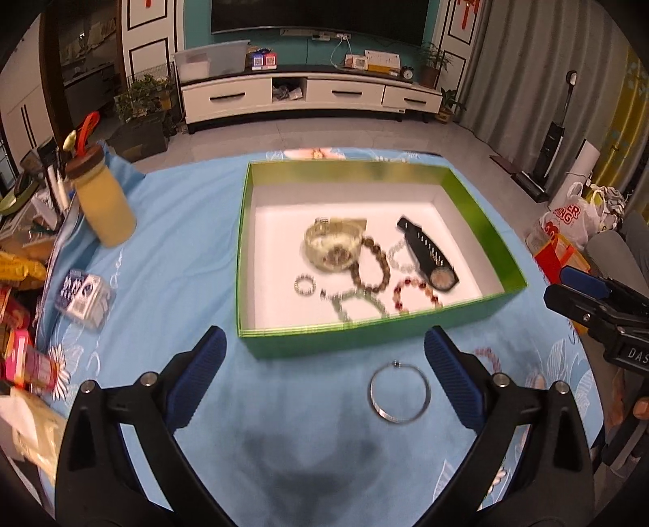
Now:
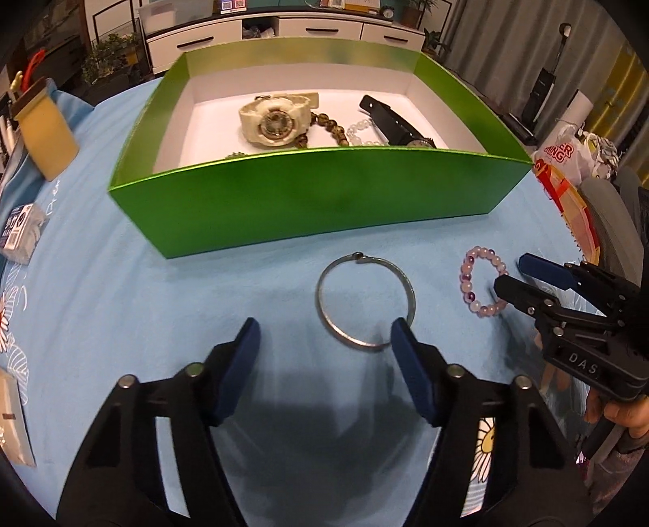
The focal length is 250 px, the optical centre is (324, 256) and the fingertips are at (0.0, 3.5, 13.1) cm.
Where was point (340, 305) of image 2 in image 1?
[384, 395]
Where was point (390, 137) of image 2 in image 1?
[420, 259]
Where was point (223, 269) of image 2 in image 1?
[301, 372]
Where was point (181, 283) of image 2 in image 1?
[271, 382]
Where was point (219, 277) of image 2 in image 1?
[298, 378]
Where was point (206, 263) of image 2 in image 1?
[287, 367]
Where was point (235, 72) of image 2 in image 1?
[293, 186]
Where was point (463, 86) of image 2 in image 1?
[482, 213]
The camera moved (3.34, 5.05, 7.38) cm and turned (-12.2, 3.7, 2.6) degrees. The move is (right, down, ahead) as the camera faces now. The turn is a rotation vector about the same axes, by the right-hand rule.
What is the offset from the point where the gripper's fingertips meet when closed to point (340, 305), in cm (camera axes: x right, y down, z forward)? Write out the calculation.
Match in image 1: (384, 395)
Lens distortion: too large to triangulate
Estimated depth ≈ 14.3 cm
Right of the camera = (x - centre x) · depth / focal length = (340 - 324) · 14.3 / 250 = 0.9 cm
Down from the camera = (y - centre y) · depth / focal length = (305 - 256) · 14.3 / 250 = 2.8 cm
Offset = (right, down, depth) - fingertips = (0.9, 2.8, 14.3) - (0.0, 3.5, 13.1) = (0.9, -0.7, 1.2) cm
Would closing now pinch that exact spot? maybe
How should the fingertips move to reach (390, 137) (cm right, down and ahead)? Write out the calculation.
Match in image 1: (420, 259)
Lens distortion: too large to triangulate
Estimated depth ≈ 20.3 cm
Right of the camera ≈ 6.0 cm
Down from the camera ≈ -10.9 cm
Offset = (right, down, depth) - fingertips = (6.0, -10.9, 20.3) - (0.0, 3.5, 13.1) = (6.0, -14.4, 7.2) cm
Would closing now pinch that exact spot? no
